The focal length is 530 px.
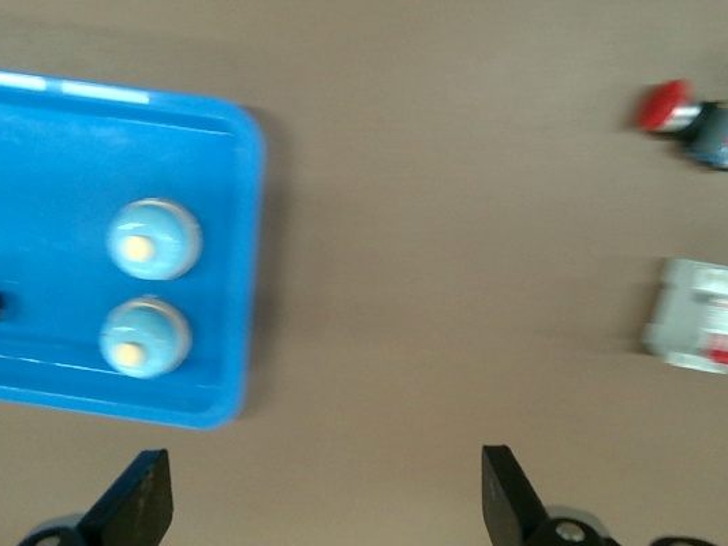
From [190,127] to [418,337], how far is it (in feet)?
0.80

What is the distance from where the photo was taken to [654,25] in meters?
0.37

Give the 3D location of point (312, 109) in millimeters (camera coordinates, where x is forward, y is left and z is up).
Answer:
(396, 39, 123)

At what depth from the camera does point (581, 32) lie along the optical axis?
0.37m

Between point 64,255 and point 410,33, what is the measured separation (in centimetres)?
32.6

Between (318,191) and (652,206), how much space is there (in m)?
0.26

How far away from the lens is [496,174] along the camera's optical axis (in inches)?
15.84

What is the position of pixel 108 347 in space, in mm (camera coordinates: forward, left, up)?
(406, 197, -58)

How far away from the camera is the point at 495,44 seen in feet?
1.24

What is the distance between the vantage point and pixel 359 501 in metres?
0.48

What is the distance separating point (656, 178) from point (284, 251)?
292mm

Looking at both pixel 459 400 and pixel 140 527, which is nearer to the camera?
pixel 140 527

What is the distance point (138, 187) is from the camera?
0.41 meters

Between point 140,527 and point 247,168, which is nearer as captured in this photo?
point 140,527

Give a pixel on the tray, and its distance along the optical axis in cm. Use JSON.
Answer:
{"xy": [45, 180], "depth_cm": 41.5}

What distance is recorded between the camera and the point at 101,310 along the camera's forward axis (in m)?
0.44

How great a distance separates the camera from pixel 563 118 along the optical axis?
39.0 cm

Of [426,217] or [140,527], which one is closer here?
[140,527]
